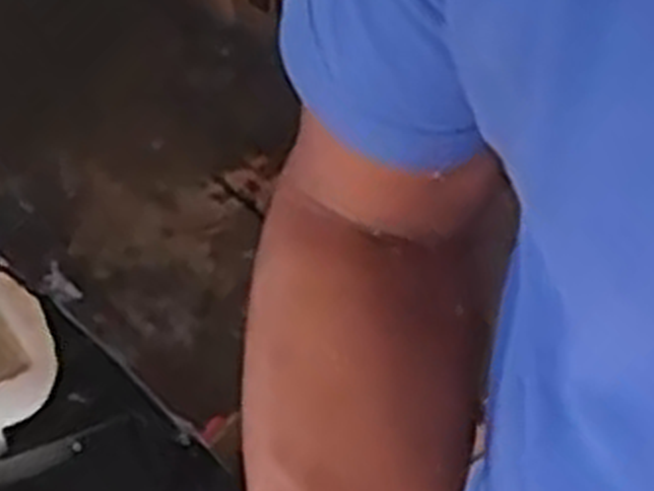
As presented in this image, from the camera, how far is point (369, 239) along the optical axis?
17.77 inches

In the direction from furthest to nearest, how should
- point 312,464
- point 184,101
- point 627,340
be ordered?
1. point 184,101
2. point 312,464
3. point 627,340

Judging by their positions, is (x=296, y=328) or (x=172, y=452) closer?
(x=296, y=328)

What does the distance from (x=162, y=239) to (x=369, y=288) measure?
1440 millimetres

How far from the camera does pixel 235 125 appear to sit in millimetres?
2128

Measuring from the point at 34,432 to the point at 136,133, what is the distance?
4.545 ft

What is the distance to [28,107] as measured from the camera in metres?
2.042

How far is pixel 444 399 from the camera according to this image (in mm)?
451

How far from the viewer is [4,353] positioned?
0.759m

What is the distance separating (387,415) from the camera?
43.6cm

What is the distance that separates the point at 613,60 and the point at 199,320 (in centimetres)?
154.0

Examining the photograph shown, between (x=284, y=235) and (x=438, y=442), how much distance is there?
97 mm

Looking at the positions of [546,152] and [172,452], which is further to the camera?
[172,452]

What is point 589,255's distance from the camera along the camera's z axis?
28.1cm

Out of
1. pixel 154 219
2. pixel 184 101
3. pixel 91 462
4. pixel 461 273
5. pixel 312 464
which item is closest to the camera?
pixel 312 464

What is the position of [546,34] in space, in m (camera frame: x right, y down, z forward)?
(0.048, -0.046, 0.268)

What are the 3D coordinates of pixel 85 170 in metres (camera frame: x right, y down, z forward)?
(-0.403, -0.125, 1.989)

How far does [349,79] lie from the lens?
1.251ft

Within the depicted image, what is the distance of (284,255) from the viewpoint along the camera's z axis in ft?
1.485

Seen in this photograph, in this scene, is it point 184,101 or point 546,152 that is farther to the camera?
point 184,101

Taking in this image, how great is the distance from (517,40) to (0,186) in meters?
1.722

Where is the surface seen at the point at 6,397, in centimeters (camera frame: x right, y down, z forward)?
(-19.6, 9.3, 72.1)
